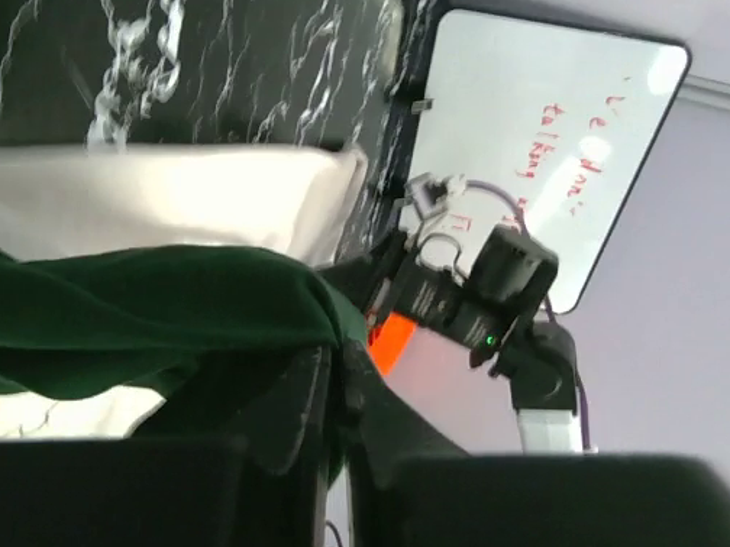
[INFO] sensor-to-spot at pixel 307,181 distance: 20 inches
[INFO] measured distance the spot at pixel 375,174 to the spot at pixel 646,172: 16 inches
[INFO] greater camera distance (the spot at pixel 646,172, the spot at pixel 527,44): the spot at pixel 646,172
